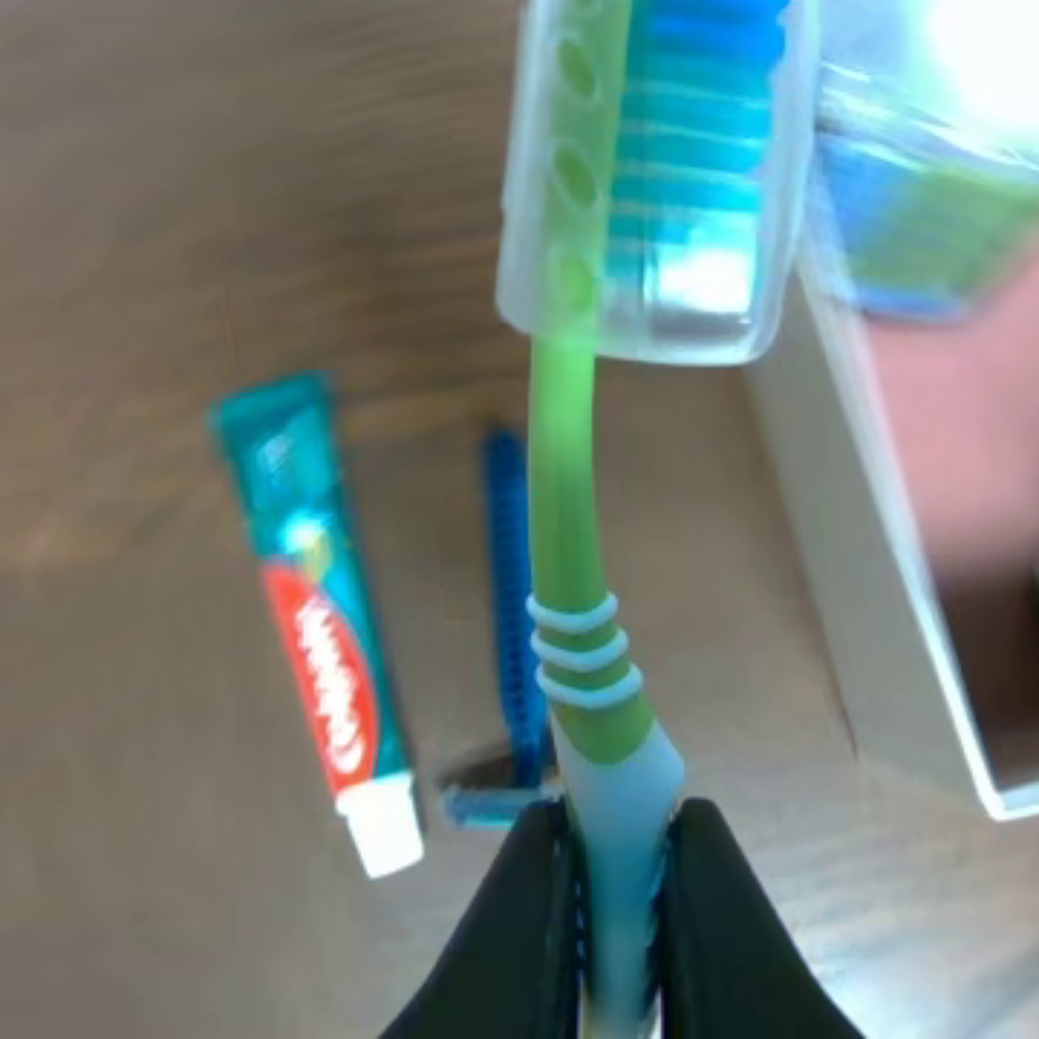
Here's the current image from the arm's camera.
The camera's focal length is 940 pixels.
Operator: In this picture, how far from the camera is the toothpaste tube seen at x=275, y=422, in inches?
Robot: It's 11.0 in away.
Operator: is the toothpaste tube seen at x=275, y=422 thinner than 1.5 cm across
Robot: No.
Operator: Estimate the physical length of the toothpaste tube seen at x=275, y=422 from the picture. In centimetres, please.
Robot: That's around 14.5 cm.
